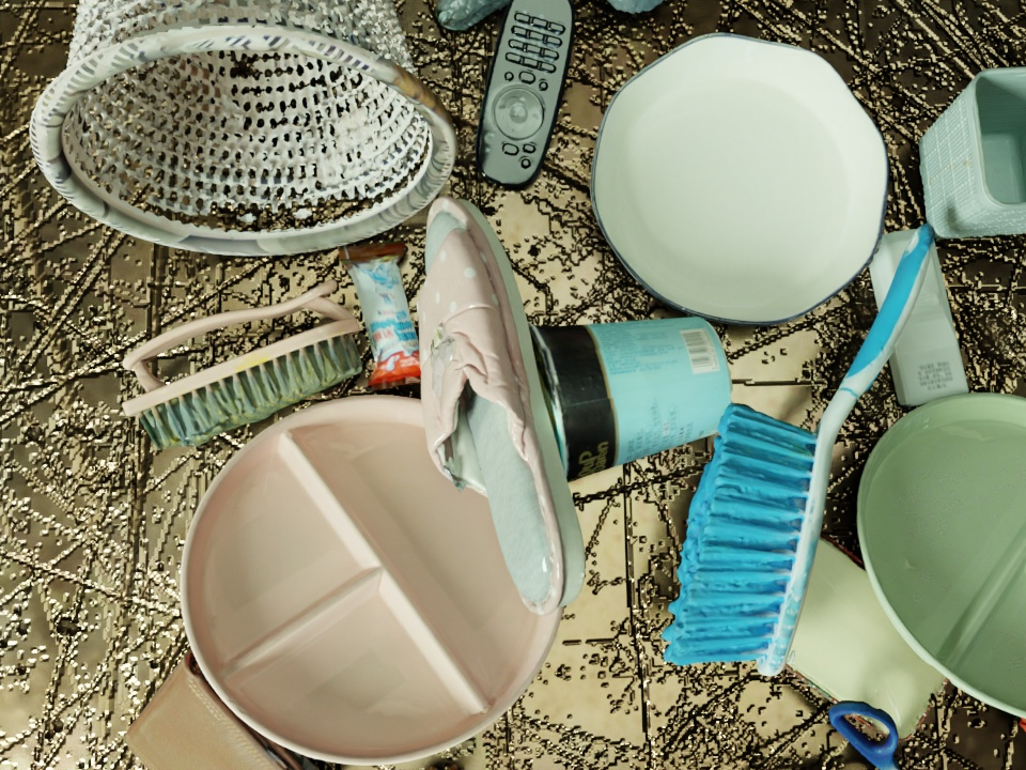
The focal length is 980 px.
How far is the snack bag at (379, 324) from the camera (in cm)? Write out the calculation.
Opposite edges: (370, 243), (393, 387)
Real size: about 9.9 cm
Size in pixels = sqrt((393 - 370)^2 + (387 - 243)^2) = 146 px
Distance = focal length * real size / size in pixels = 980 * 9.9 / 146 = 66.5 cm
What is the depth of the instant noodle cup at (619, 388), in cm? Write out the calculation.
Opposite edges: (548, 406), (726, 360)
Real size: about 12.0 cm
Size in pixels = sqrt((726 - 548)^2 + (406 - 360)^2) = 184 px
Distance = focal length * real size / size in pixels = 980 * 12.0 / 184 = 63.9 cm
